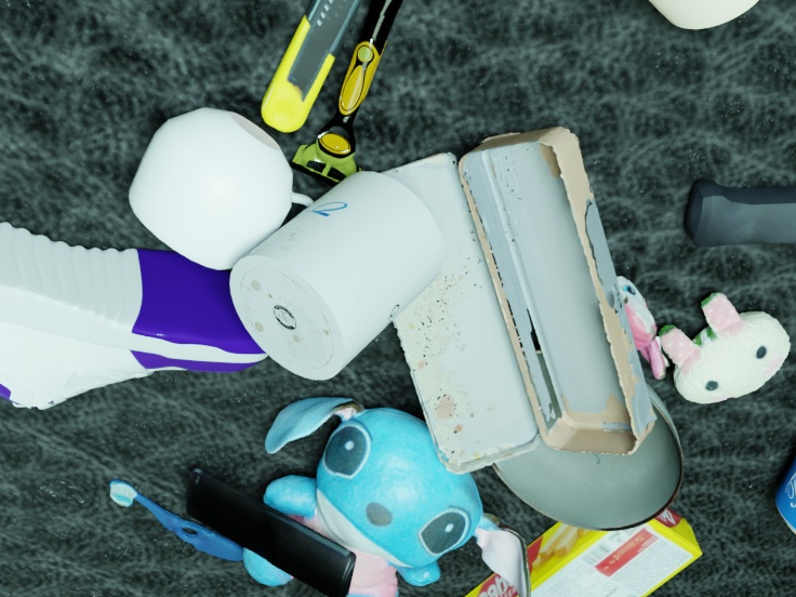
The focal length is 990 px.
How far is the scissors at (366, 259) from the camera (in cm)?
67.1
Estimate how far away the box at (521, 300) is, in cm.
64.0
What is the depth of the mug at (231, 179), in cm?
59.6
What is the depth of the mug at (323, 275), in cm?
59.2
